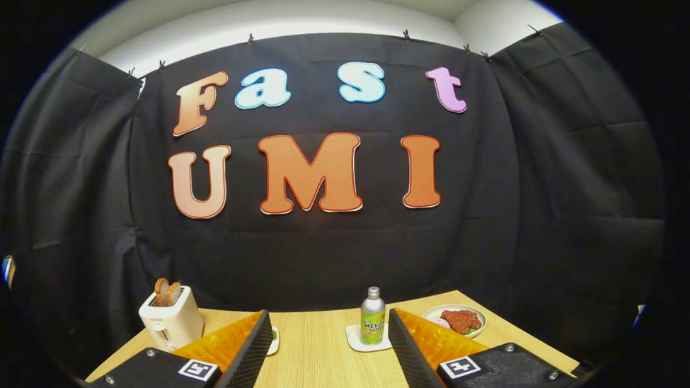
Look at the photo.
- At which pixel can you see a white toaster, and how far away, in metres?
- column 171, row 318, 0.339 metres
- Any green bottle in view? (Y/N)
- Y
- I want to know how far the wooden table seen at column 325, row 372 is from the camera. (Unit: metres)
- About 0.361 metres
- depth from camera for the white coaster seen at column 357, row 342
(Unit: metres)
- About 0.482 metres
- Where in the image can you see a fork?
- Can't see any fork
